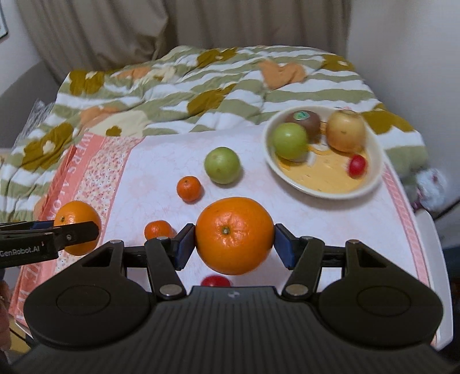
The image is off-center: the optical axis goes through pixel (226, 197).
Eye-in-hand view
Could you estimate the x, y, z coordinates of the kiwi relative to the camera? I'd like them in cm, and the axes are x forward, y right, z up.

(32.3, 11.3, 8.9)

